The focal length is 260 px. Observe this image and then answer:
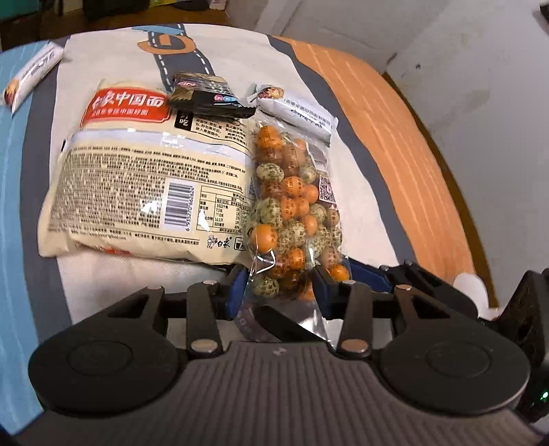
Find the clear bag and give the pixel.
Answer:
(295, 213)

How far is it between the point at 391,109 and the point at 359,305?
0.396 metres

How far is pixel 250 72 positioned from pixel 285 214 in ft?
0.699

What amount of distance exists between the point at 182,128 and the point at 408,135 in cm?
35.4

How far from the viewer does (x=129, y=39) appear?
242mm

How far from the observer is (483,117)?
99.6 cm

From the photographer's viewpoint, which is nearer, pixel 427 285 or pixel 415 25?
pixel 427 285

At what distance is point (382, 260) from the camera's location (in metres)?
0.236

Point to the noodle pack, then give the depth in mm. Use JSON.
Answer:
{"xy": [148, 185], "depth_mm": 137}

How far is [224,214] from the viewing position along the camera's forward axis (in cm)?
15.2

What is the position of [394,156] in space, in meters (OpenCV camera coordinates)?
(0.159, -0.076, 0.318)

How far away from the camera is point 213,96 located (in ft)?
0.543

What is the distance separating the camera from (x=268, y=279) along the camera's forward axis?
14.7 cm

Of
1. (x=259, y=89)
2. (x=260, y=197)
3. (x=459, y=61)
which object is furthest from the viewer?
(x=459, y=61)

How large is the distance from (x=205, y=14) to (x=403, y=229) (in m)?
1.520

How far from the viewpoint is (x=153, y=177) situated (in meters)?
0.140

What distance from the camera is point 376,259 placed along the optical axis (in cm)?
23.3

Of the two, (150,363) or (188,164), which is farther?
(188,164)

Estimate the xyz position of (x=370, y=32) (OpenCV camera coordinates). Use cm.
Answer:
(52.3, -101.2, 111.4)
